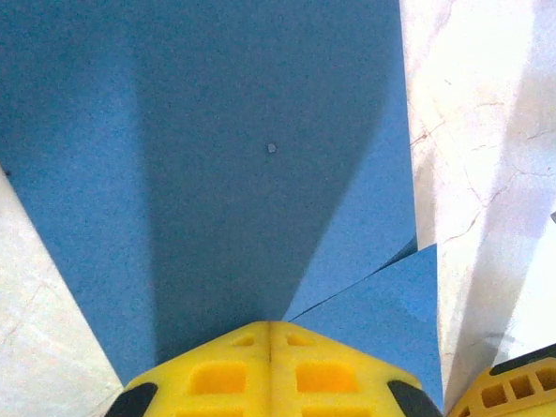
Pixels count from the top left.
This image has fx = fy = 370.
How far away does the surface at [482, 127] sit from the point where this was shot?
a) 88 mm b) 153 mm
b)

The surface at [451, 379] is how far from the camera?
a) 234 mm b) 165 mm
b)

So how far away from us is the surface at [449, 368] in this picture?
a) 87 mm b) 163 mm
b)

